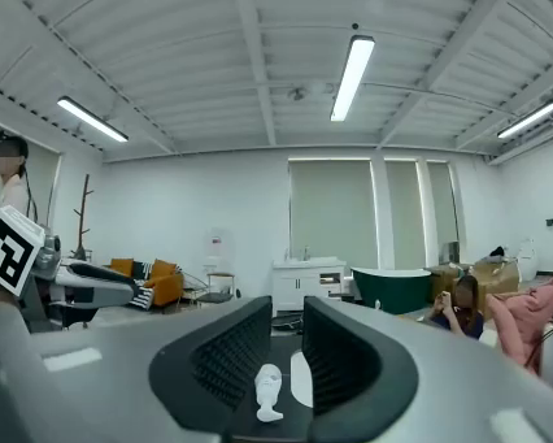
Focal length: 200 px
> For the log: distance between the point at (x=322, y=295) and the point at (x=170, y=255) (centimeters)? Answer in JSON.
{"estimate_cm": 254.1}
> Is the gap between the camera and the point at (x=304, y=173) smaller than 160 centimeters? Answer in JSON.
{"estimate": false}
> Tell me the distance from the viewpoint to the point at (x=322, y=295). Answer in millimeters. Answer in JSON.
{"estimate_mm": 2515}
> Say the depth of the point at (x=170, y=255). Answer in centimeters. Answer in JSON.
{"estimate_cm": 317.8}
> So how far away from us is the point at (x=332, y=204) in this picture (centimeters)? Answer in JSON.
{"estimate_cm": 315.8}
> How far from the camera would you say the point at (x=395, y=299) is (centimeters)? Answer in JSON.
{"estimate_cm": 228.5}
